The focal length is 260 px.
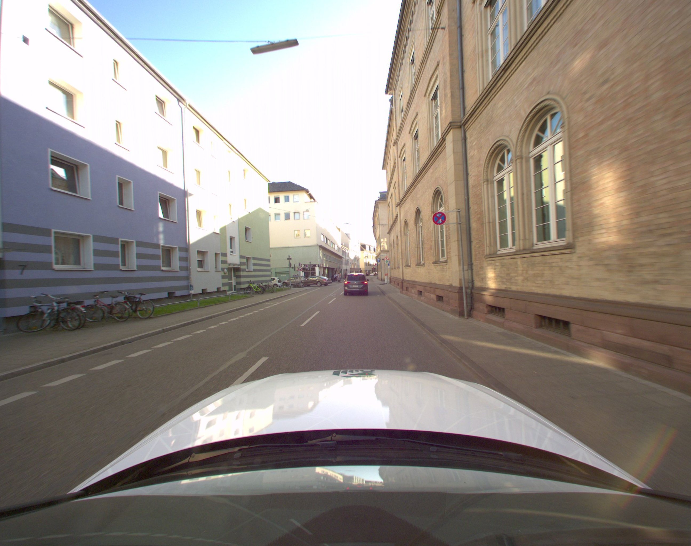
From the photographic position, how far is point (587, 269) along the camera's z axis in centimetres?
406

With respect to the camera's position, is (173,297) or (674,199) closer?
(674,199)

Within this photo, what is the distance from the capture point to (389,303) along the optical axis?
13260mm

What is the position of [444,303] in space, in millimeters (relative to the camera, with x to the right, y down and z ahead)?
(3420, 1167, 9440)

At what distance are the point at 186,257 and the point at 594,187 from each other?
1783 cm

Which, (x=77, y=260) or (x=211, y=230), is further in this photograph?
(x=211, y=230)

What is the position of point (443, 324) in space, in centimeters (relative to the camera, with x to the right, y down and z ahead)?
(253, 142, 701)

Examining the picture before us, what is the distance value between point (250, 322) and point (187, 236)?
404 inches

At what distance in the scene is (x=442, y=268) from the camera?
9647 millimetres

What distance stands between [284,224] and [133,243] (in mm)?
31730

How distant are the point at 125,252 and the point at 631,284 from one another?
1655cm

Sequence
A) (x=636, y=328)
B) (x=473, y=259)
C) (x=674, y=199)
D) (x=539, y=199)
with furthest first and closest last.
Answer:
1. (x=473, y=259)
2. (x=539, y=199)
3. (x=636, y=328)
4. (x=674, y=199)

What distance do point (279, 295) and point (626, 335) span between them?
19332 mm

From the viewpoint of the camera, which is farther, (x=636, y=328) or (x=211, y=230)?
(x=211, y=230)

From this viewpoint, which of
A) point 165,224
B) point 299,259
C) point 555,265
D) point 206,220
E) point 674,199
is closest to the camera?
point 674,199

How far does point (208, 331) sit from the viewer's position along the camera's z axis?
301 inches

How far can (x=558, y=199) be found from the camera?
4.75 meters

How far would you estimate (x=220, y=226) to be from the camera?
759 inches

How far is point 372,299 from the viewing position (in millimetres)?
15703

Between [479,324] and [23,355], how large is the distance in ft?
34.0

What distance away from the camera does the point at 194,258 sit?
16.2 m

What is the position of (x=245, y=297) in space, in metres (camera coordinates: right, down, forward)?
(-7.34, 1.80, 18.08)

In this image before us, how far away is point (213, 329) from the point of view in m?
7.87
